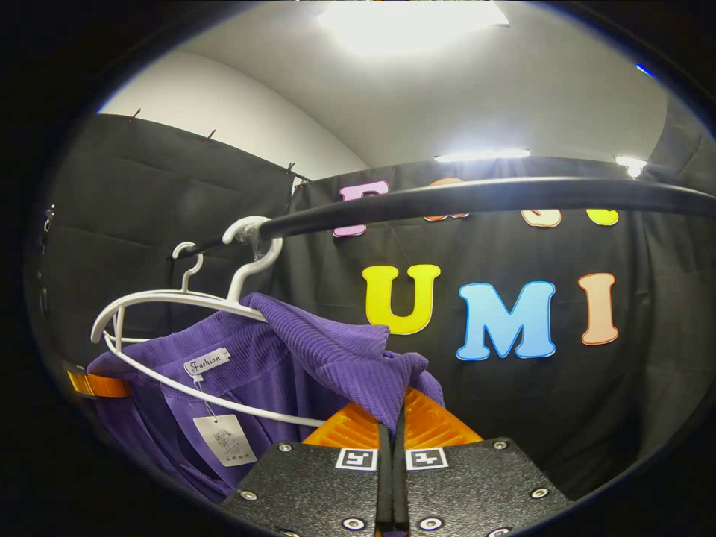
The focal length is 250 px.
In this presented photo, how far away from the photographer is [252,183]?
4.296 ft

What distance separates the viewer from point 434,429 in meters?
0.08

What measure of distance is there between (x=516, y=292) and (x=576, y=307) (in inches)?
9.98

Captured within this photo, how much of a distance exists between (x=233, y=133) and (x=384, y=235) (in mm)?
1895

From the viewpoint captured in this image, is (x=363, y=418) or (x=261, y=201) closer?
(x=363, y=418)

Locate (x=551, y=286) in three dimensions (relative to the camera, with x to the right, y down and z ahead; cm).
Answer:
(67.5, 6.7, 63.8)

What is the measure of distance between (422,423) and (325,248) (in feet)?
3.47

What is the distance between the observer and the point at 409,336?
864 millimetres

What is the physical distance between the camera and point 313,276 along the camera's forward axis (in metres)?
1.10

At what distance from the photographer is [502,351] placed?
0.67m

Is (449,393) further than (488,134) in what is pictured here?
No

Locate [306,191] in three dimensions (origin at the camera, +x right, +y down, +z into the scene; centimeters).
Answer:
(-30.1, -49.5, 128.1)

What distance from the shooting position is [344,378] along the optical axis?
11.3 cm

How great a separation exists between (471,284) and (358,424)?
32.30 inches

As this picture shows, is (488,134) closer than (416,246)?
No

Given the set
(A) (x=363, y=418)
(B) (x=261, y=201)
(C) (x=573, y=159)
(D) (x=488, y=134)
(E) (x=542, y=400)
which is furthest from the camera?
(D) (x=488, y=134)

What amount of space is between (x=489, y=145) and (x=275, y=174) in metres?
2.46

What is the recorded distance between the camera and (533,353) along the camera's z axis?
0.61m

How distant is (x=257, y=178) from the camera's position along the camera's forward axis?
132.8 centimetres

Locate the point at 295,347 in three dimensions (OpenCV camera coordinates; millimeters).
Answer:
(-40, 54, 137)

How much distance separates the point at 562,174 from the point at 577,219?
0.889 ft

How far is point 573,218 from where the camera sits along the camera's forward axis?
0.63 metres

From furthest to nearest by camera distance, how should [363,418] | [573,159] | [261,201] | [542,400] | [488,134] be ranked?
[488,134]
[261,201]
[573,159]
[542,400]
[363,418]
